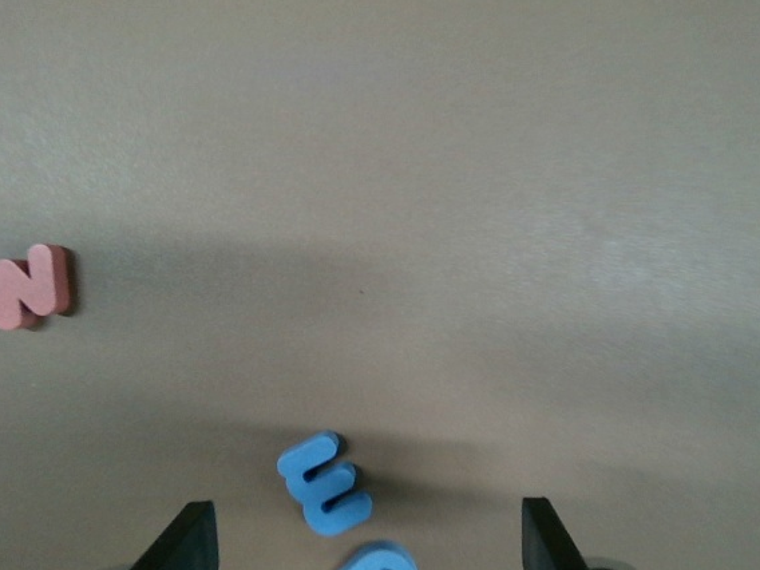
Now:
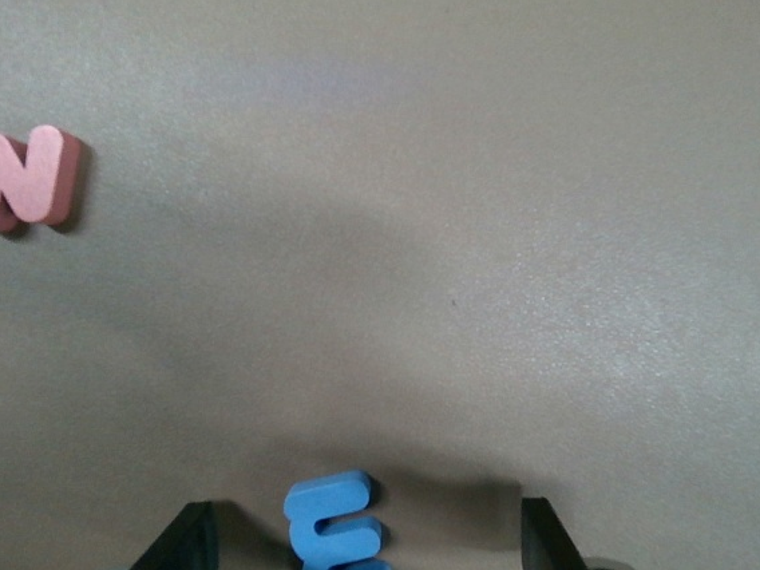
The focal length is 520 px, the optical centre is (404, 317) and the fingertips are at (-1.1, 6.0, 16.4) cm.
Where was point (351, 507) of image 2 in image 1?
[326, 457]
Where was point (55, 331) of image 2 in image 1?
[83, 387]
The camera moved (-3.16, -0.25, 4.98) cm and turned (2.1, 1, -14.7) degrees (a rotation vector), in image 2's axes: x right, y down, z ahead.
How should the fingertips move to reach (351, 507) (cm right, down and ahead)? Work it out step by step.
In image 1: (326, 457)
Lens distortion: small
Corrected for the turn = (326, 457) rotated by (-2.1, -1, 14.7) degrees = (280, 452)
Parallax in x = 280 − 351 = -71 px
Pixels from centre = 280 − 404 = -124 px
Depth = (focal length × move right − pixels from centre × move ahead) / parallax = (520 × (-3.16) − (-124) × 4.98) / (-71) = (-1643.2 − (-617.52)) / (-71) = -1025.68 / (-71) = 14.4 cm
Right of the camera = (x − centre x) × depth / focal length = (351 − 404) × 14.4 / 520 = -1.5 cm
Down from the camera = (y − centre y) × depth / focal length = (507 − 317) × 14.4 / 520 = 5.3 cm
Offset = (right, down, depth) − fingertips = (-1.5, 5.3, 14.4) − (-1.1, 6.0, 16.4) = (-0.4, -0.7, -2.0) cm
Between the fingers? yes
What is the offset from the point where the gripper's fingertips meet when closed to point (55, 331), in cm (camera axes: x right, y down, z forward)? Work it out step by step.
In image 1: (83, 387)
Lens distortion: small
Corrected for the turn = (83, 387) rotated by (-2.1, -1, 14.7) degrees = (60, 321)
Parallax in y = 321 − 331 = -10 px
Pixels from centre = 321 − 317 = 4 px
Depth = (focal length × move down − pixels from centre × move ahead) / parallax = (520 × (-0.25) − 4 × 4.98) / (-10) = (-130 − 19.92) / (-10) = -149.92 / (-10) = 15.0 cm
Right of the camera = (x − centre x) × depth / focal length = (55 − 404) × 15.0 / 520 = -10.1 cm
Down from the camera = (y − centre y) × depth / focal length = (331 − 317) × 15.0 / 520 = 0.4 cm
Offset = (right, down, depth) − fingertips = (-10.1, 0.4, 15.0) − (-1.1, 6.0, 16.4) = (-9.0, -5.6, -1.4) cm
Between the fingers? no
